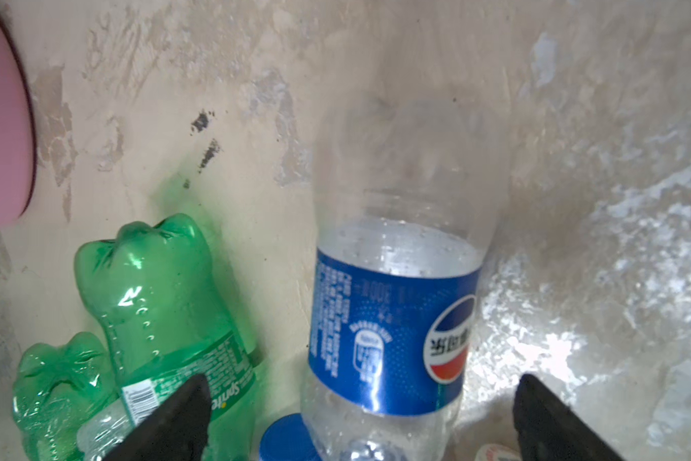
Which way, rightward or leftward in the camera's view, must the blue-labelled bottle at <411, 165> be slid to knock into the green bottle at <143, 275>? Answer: leftward
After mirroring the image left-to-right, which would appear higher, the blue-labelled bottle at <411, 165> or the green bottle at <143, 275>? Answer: the blue-labelled bottle
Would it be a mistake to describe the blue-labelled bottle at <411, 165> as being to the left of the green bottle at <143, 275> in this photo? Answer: yes
